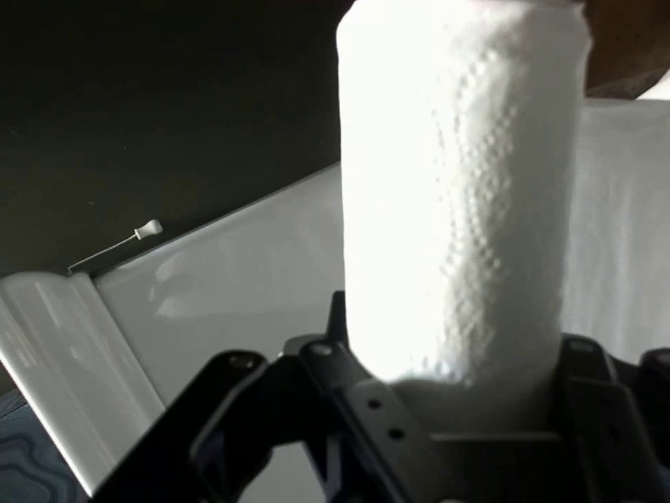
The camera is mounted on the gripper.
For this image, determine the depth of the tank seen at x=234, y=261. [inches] 15.5 inches.
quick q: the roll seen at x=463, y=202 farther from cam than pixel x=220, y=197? No.
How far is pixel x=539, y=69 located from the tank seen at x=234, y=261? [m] 0.315 metres.
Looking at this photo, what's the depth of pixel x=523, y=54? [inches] 4.2 inches.
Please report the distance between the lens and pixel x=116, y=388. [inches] 13.5 inches.
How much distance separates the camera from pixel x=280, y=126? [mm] 605 millimetres.
